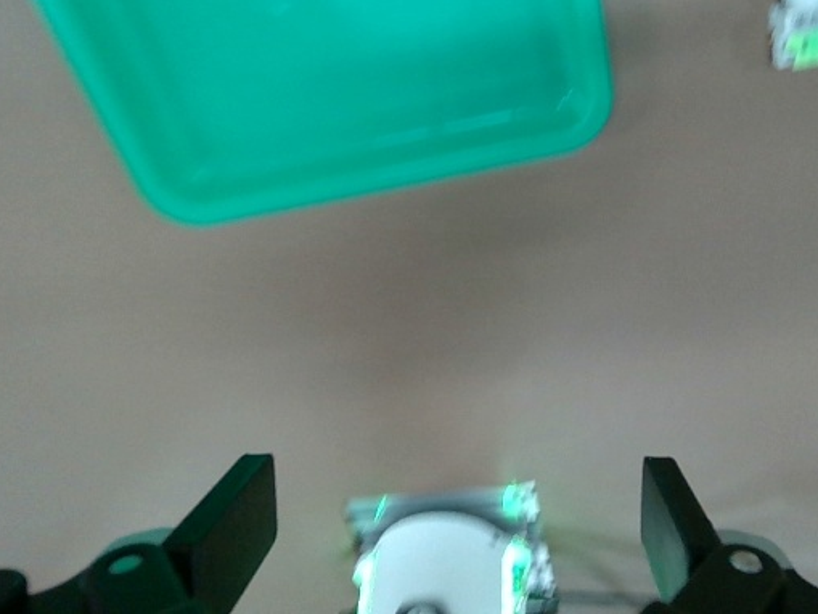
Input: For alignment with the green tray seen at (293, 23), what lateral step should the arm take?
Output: 12.3 cm left, more or less.
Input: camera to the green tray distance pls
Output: I'd estimate 40.0 cm.
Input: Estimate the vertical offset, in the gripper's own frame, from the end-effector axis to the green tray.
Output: Move 17.7 cm up.
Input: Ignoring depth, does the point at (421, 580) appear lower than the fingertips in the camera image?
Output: Yes.
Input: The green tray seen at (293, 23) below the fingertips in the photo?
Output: No.
